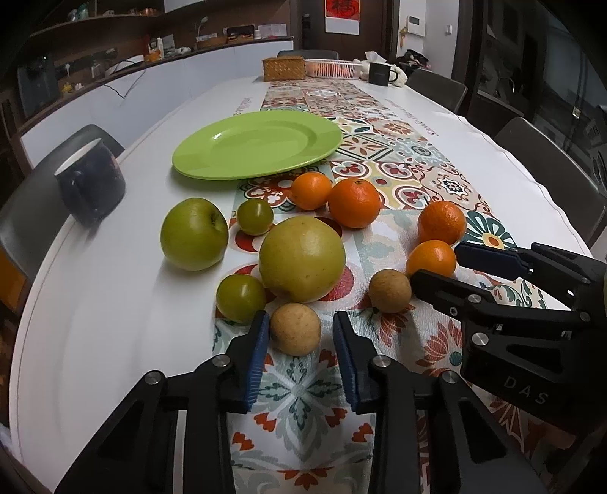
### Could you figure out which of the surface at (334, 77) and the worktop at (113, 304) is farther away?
the surface at (334, 77)

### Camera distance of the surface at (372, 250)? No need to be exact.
~17 cm

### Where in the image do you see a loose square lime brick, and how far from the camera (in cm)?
no loose square lime brick visible

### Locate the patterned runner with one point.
(379, 160)

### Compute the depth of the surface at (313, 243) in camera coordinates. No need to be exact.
~12 cm

